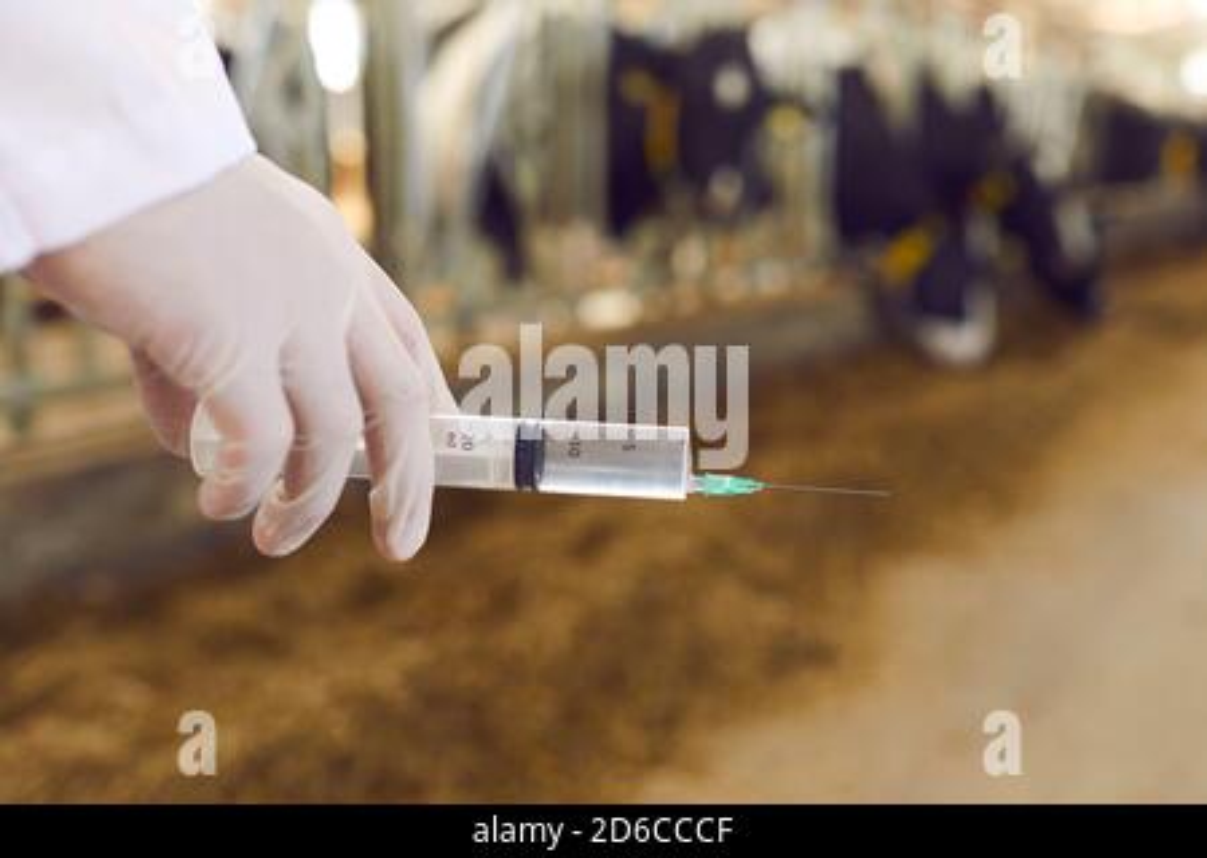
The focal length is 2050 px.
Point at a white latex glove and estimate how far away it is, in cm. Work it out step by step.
Position in the image: (269, 349)
Edge pixels: (135, 215), (425, 532)
Apparent size = sqrt((425 - 135)**2 + (532 - 215)**2) = 430 px
Actual size ~ 11.8 cm
Distance = focal length * actual size / apparent size = 2050 * 11.8 / 430 = 56.3 cm
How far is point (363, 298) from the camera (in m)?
0.578
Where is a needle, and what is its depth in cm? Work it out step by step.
Position in the image: (757, 486)
Edge pixels: (693, 483), (889, 492)
Apparent size = sqrt((889 - 693)**2 + (492 - 483)**2) = 196 px
Actual size ~ 6.2 cm
Distance = focal length * actual size / apparent size = 2050 * 6.2 / 196 = 64.8 cm
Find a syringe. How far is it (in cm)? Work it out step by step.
Position in the image: (556, 459)
Edge pixels: (191, 438), (878, 492)
Apparent size = sqrt((878 - 191)**2 + (492 - 438)**2) = 689 px
Actual size ~ 21.7 cm
Distance = focal length * actual size / apparent size = 2050 * 21.7 / 689 = 64.6 cm
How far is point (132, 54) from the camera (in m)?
0.542
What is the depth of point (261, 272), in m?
0.553
